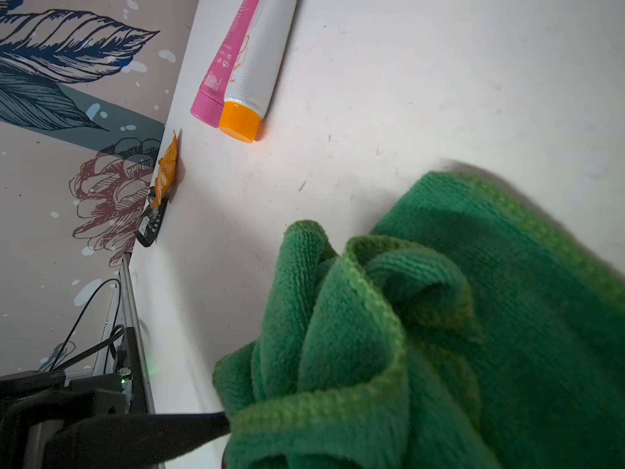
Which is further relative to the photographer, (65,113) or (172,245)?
(65,113)

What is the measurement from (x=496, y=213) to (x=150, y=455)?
0.14 meters

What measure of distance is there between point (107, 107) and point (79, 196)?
16.2cm

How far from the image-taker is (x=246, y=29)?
0.18 m

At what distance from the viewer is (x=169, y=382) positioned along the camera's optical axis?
0.881 ft

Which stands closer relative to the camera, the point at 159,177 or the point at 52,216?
the point at 159,177

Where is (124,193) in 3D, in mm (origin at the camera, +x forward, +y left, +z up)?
(541, 379, 77)

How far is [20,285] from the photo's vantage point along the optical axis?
0.50 metres

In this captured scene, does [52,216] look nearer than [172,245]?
No

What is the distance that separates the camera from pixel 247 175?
196mm

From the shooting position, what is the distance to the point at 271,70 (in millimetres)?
175

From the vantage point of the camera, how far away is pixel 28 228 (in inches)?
18.86

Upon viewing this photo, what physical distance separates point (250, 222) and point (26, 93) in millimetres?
512

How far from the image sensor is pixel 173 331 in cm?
28.0

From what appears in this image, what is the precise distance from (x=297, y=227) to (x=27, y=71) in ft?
1.96

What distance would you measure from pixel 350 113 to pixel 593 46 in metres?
0.08

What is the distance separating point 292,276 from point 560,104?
79 millimetres

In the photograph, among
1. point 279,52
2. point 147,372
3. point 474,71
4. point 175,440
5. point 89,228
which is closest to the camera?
point 474,71

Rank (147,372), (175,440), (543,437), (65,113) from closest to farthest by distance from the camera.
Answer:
1. (543,437)
2. (175,440)
3. (147,372)
4. (65,113)

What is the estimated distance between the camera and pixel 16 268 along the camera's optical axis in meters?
0.49

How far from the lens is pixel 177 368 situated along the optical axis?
256mm

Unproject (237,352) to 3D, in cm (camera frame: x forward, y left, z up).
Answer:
(8.6, 2.4, -3.6)

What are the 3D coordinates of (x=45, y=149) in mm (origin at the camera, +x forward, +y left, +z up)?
(458, 452, 134)
